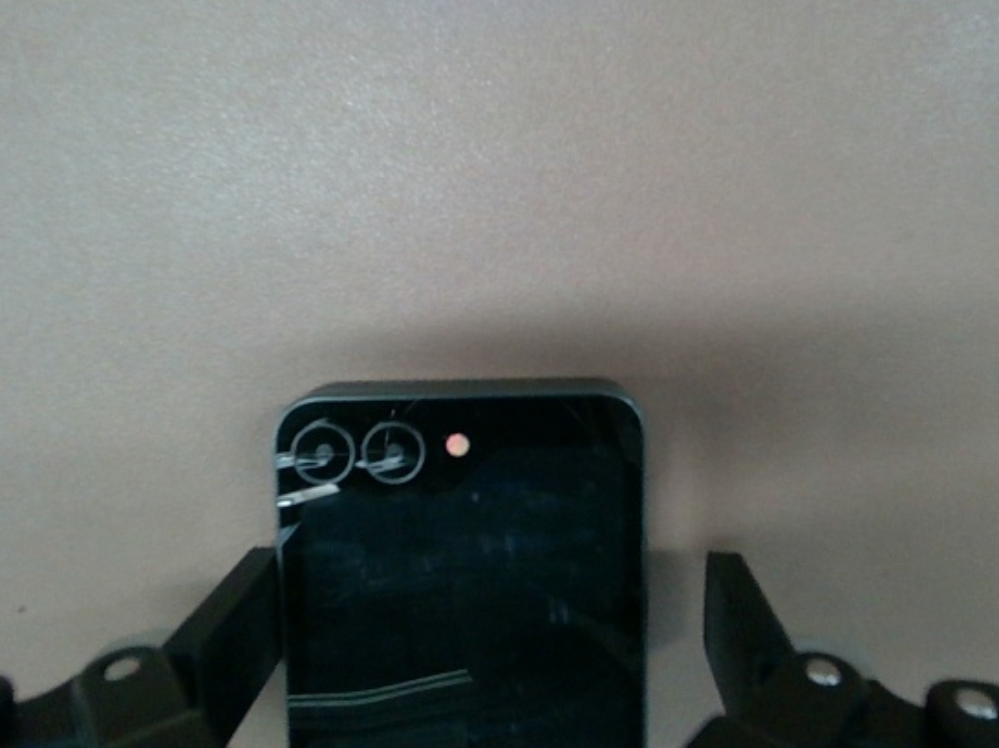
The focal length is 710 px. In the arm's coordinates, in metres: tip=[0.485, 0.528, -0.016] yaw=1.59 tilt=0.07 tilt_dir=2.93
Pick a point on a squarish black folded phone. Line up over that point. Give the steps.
Squarish black folded phone: at (463, 502)
Spot straight below the gripper: (503, 569)
Offset right in the image ≈ -0.005 m
Offset up in the image ≈ 0.027 m
Image right, in the arm's axes = (cos(yaw), sin(yaw)) = (cos(1.59), sin(1.59)) = (-0.019, 1.000)
Image up, in the arm's axes = (-sin(yaw), cos(yaw)) = (-1.000, -0.019)
Move = offset right × image right + offset up × image up = -0.005 × (-0.019, 1.000) + 0.027 × (-1.000, -0.019) = (-0.027, -0.006) m
New position = tip + move = (0.485, 0.528) + (-0.027, -0.006) = (0.458, 0.522) m
Length of the move = √((-0.027)² + (-0.006)²) = 0.028 m
Lined up to begin with (within 0.02 m)? 0.028 ≥ 0.02, so no
